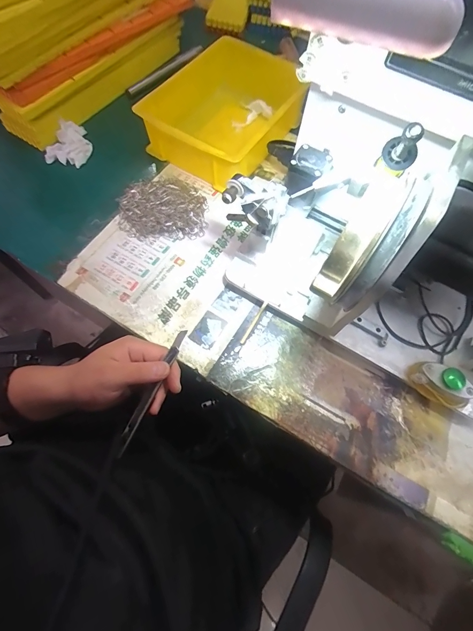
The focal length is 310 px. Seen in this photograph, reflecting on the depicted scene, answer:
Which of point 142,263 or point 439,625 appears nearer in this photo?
point 142,263

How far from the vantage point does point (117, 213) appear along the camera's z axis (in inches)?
17.52

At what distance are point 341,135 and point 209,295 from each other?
0.807ft

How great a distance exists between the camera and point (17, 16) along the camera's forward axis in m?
0.381

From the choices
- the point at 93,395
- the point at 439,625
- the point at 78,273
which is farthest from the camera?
the point at 439,625

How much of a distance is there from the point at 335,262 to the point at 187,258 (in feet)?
0.772

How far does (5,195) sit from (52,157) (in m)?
0.088

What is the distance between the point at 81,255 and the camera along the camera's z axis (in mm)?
416

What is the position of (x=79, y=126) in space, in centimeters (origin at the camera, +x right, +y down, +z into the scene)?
(-25.0, -30.1, 49.4)

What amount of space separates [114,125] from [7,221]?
256mm

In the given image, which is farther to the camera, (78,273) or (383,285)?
(78,273)

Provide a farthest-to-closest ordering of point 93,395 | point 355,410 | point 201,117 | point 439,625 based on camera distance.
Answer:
point 439,625
point 201,117
point 355,410
point 93,395

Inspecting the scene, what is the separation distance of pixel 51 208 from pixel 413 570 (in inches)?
50.86

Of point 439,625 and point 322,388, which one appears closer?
point 322,388

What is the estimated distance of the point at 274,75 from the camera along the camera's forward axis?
0.528 m

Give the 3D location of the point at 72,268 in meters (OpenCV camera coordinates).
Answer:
(-0.217, -0.062, 0.410)

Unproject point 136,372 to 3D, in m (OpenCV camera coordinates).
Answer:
(-0.104, 0.058, 0.321)

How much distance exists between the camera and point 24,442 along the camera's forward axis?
31.7cm

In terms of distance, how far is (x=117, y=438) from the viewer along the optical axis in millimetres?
326

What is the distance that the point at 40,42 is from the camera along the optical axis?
41.0 cm

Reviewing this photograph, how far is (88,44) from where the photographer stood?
0.463m

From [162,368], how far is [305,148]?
30.3 centimetres

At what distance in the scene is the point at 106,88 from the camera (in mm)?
519
